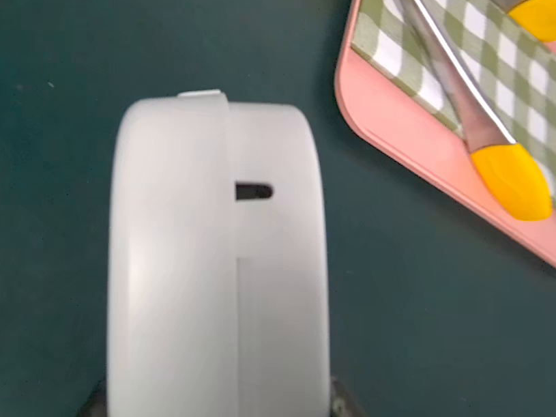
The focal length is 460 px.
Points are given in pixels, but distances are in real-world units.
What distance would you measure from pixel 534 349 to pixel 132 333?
1.435ft

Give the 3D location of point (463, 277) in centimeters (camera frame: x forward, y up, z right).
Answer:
(39.7, -4.7, 14.0)

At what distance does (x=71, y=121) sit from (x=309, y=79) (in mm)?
174

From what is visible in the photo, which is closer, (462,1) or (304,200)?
(304,200)

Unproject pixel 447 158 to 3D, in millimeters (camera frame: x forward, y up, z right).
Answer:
(391, 40, 131)

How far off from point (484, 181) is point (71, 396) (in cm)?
33.7

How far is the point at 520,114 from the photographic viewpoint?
1.481ft

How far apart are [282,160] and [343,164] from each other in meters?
0.26

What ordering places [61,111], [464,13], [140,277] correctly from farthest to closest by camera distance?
[464,13] → [61,111] → [140,277]

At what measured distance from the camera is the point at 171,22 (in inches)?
10.32

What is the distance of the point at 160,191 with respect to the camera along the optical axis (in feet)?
0.26

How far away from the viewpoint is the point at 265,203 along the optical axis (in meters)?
0.08

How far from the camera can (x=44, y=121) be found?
0.688 ft

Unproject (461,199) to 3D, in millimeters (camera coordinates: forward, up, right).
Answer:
(389, 10, 138)

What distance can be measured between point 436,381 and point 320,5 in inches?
10.46

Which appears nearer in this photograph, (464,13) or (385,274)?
(385,274)

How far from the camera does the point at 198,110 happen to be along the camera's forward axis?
3.47 inches

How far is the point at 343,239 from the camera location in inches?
12.84

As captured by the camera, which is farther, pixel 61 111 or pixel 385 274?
pixel 385 274

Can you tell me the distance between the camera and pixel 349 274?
0.32 metres

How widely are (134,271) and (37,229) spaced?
0.500ft

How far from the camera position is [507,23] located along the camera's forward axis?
0.46m

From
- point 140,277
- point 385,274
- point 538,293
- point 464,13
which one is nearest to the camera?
point 140,277
